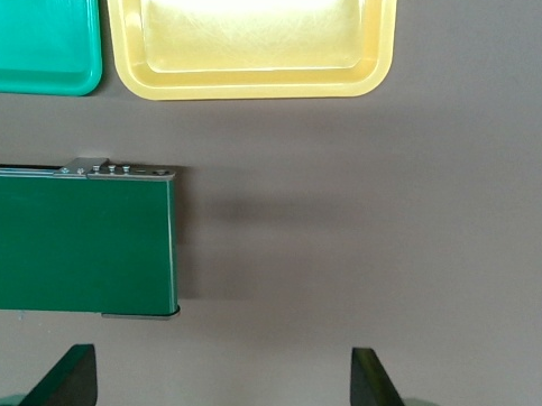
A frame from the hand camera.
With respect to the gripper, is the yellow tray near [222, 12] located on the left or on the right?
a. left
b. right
a
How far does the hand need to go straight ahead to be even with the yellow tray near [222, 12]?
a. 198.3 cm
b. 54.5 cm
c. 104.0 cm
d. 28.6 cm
d
